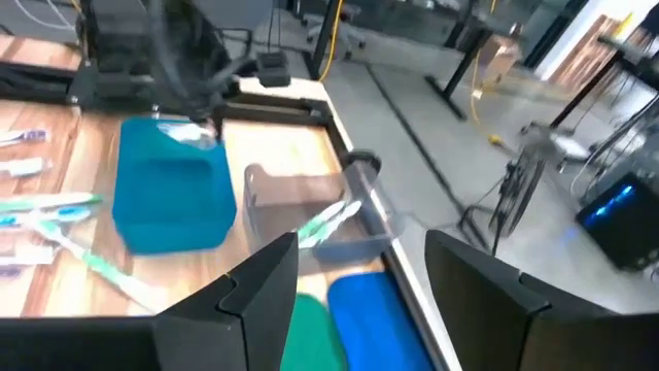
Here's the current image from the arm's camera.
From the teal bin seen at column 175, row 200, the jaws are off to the right as seen in the photo.
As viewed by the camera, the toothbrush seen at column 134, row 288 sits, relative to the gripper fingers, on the left.
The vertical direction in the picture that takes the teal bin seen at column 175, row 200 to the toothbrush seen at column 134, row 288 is down.
